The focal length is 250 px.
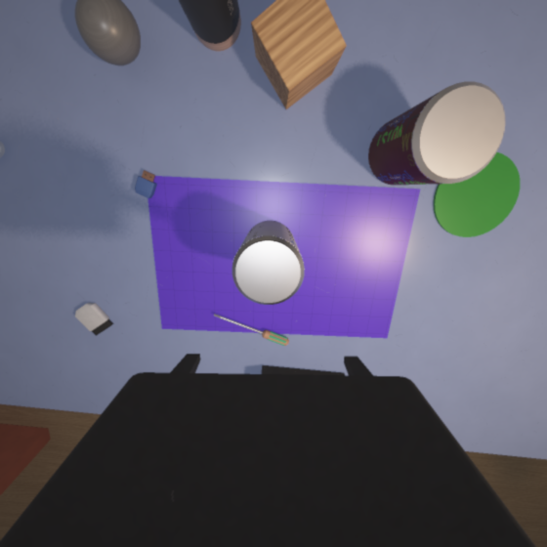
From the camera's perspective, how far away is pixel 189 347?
0.394 meters

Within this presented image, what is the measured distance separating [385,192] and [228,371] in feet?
1.153

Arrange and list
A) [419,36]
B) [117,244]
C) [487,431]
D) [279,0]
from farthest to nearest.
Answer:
[487,431], [117,244], [419,36], [279,0]

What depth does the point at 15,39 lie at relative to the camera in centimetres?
27.0

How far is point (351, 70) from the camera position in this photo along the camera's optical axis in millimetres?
279

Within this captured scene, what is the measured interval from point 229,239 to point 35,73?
0.911 ft

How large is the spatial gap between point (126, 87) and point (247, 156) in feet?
0.501

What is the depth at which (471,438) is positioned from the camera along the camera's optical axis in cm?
45.5

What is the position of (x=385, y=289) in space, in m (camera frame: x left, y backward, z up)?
(-0.161, -0.360, -0.023)

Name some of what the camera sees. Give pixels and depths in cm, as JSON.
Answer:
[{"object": "cube", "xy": [297, 46], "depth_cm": 22.2}, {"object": "plug", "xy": [146, 185], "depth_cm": 30.6}, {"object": "can", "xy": [269, 264], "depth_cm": 22.1}, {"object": "screwdriver", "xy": [264, 333], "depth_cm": 37.1}, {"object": "ball", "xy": [108, 30], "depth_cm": 22.8}, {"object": "coaster", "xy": [478, 199], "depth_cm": 31.8}]

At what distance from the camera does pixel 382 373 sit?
1.344 ft

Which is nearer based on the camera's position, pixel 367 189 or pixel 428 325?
pixel 367 189

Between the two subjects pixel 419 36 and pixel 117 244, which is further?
pixel 117 244

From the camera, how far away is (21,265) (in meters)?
0.351

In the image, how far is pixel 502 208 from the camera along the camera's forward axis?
12.67 inches

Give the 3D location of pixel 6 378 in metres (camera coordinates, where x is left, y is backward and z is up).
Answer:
(0.441, -0.414, -0.173)

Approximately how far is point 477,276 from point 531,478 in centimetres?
206.1

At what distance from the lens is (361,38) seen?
0.884 feet
